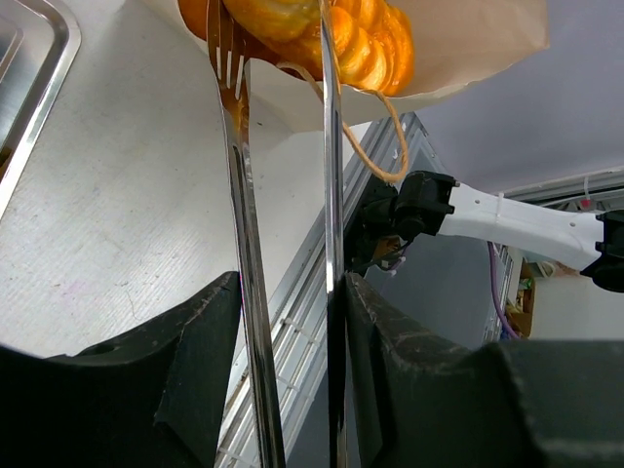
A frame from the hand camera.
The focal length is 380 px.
[request] Tell me the sideways distance I'd have to cover to line up with the bag at (468, 39). (in millimetres)
[reply] Maybe 162 mm right.
[request] How far in front of the tool tip does the bag at (468, 39) sit along the approach axis, ignoring sideways offset? (in millimetres)
[reply] 301 mm.
